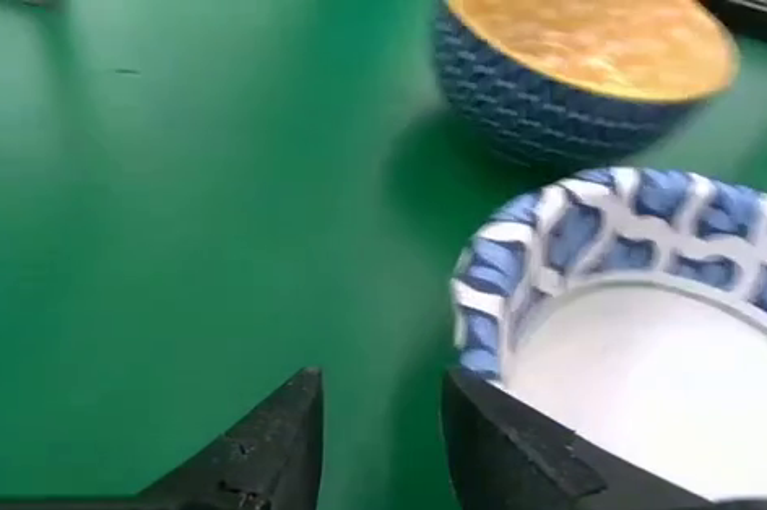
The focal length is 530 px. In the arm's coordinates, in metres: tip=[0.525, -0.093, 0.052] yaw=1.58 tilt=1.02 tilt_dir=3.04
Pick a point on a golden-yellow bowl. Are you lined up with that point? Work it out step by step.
Golden-yellow bowl: pixel (589, 114)
Where the gripper would land if lowered vertically: (338, 477)
Error right in the image ≈ 0.080 m
Error up in the image ≈ 0.112 m
Image right, in the arm's axes = (cos(yaw), sin(yaw)) = (cos(1.58), sin(1.58)) = (-0.009, 1.000)
Image up, in the arm's axes = (-sin(yaw), cos(yaw)) = (-1.000, -0.009)
Move = error right × image right + error up × image up = 0.080 × (-0.009, 1.000) + 0.112 × (-1.000, -0.009) = (-0.113, 0.079) m
Target = tip + move = (0.525, -0.093) + (-0.113, 0.079) = (0.412, -0.014) m
Length of the move = √((-0.113)² + 0.079²) = 0.138 m
Lined up (within 0.02 m)? 0.138 ≥ 0.02, so no
